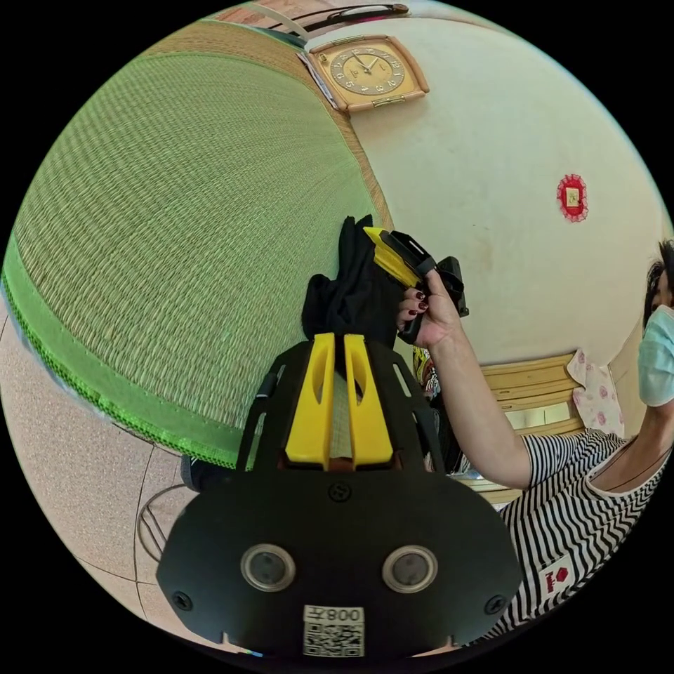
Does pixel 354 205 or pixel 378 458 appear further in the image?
pixel 354 205

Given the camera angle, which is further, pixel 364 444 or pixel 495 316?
pixel 495 316

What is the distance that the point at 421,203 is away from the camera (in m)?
0.725

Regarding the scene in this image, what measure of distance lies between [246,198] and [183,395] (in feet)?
0.527

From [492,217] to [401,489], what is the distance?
114.1 cm

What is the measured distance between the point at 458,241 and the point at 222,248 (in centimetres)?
108.7

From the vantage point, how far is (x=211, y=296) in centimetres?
10.5

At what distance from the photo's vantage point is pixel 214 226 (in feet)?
0.353

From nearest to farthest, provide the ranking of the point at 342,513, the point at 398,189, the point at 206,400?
1. the point at 342,513
2. the point at 206,400
3. the point at 398,189

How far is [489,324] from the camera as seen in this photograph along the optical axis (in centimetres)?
121.4

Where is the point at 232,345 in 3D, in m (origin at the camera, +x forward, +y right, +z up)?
(0.115, -0.068, -0.001)

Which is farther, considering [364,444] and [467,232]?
[467,232]

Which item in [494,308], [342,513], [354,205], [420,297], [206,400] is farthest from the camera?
[494,308]

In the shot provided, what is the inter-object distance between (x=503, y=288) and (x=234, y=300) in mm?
1406

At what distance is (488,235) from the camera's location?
0.736 meters

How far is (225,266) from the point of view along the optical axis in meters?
0.115

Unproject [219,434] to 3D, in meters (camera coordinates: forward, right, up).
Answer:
(0.094, -0.068, -0.051)

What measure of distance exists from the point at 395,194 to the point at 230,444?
1.013 m

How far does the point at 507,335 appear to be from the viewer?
1.240 meters

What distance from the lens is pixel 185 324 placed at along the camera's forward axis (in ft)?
0.294

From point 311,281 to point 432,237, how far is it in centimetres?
94.1

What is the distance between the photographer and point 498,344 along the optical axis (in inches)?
53.21

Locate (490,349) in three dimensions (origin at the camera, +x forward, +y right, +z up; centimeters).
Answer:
(143.0, 132.1, -5.0)
